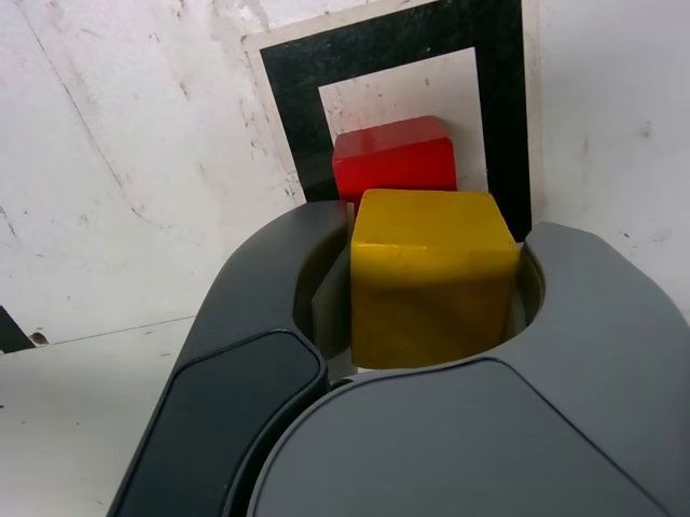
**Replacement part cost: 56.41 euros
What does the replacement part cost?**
The replacement part costs 56.41 euros.

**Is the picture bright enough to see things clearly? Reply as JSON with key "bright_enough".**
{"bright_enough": true}

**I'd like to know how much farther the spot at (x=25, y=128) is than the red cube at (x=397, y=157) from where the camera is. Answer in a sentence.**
The depth gap between the red cube at (x=397, y=157) and the farther spot at (x=25, y=128) is 0.033 m.

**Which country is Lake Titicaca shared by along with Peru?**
Lake Titicaca is shared by Peru and Bolivia.

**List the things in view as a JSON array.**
["yellow block", "red block", "grey gripper", "black square outline", "scuffed white surface"]

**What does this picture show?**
A grey gripper is around a yellow block, with a red block just beyond it inside a black square outline on a scuffed white surface.

